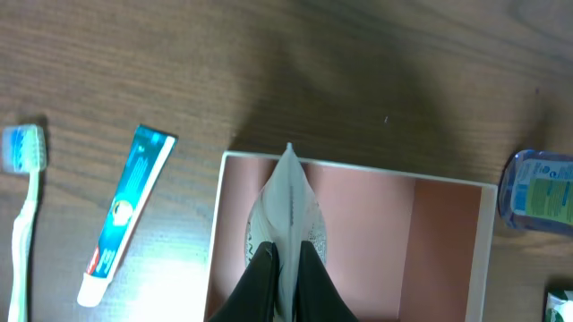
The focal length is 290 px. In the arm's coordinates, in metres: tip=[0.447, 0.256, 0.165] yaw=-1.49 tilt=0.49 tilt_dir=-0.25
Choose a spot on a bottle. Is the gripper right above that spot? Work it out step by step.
Bottle: at (535, 183)
Going straight down, the gripper lands at: (283, 266)
Gap right in the picture ≈ 0.268 m
Gap up in the picture ≈ 0.020 m
Picture right, in the arm's axes = (cos(yaw), sin(yaw)) = (cos(-1.49), sin(-1.49)) = (0.081, -0.997)
Picture up, in the arm's axes = (-sin(yaw), cos(yaw)) = (0.997, 0.081)
Move = gap right × picture right + gap up × picture up = 0.268 × (0.081, -0.997) + 0.020 × (0.997, 0.081) = (0.042, -0.266) m
New position = tip + move = (0.447, 0.256) + (0.042, -0.266) = (0.489, -0.010) m
Length of the move = √(0.042² + (-0.266)²) = 0.269 m
Lined up (within 0.02 m)? 0.269 ≥ 0.02, so no
